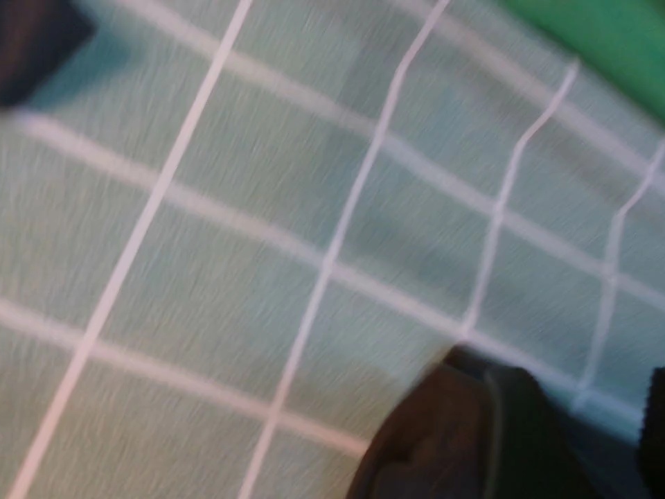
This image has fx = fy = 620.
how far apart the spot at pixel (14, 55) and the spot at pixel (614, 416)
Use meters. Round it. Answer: about 0.19 m
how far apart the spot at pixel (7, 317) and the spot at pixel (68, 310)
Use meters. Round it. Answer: about 0.01 m
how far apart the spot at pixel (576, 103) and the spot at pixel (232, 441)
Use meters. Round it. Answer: about 0.15 m
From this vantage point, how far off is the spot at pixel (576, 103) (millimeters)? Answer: about 200 mm
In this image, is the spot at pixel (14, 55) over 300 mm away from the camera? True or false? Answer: false
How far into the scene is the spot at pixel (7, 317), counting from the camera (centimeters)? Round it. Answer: about 13 cm
